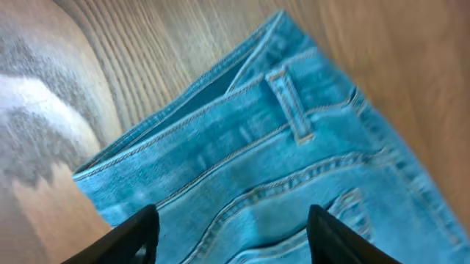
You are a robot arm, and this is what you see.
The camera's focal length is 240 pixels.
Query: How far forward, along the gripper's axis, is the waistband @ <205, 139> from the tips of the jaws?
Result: 9.6 centimeters.
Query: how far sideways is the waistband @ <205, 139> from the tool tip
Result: Probably 2.2 centimeters left.
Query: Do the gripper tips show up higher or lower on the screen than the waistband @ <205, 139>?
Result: In the shot, the gripper tips appear lower than the waistband @ <205, 139>.
